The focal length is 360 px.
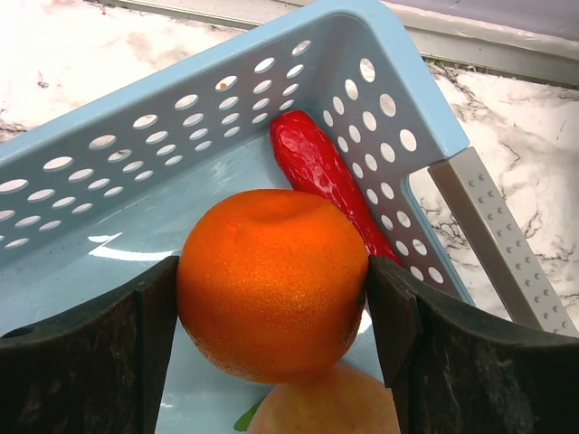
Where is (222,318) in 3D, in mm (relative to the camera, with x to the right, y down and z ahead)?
(-22, 32, 113)

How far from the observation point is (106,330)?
8.3cm

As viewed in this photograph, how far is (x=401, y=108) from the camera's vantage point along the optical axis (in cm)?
12.8

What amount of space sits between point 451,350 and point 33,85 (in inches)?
8.44

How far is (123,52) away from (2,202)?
10.3cm

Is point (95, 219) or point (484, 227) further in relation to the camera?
point (95, 219)

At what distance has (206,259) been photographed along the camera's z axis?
117 millimetres

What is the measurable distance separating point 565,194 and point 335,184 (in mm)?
156

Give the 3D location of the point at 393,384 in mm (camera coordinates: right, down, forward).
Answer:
(32, 52, 112)

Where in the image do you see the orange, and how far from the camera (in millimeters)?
[271, 271], 111 millimeters

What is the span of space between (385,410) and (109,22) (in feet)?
0.73

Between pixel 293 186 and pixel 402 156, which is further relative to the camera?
pixel 293 186

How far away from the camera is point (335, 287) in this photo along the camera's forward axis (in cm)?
11.6

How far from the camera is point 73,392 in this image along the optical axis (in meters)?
0.07

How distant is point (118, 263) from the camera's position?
0.567 ft

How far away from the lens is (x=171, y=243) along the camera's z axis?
17.7 cm

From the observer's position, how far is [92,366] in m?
0.08

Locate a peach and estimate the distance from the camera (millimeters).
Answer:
[326,406], 126 millimeters

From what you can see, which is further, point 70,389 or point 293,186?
point 293,186

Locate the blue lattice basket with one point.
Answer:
(181, 136)
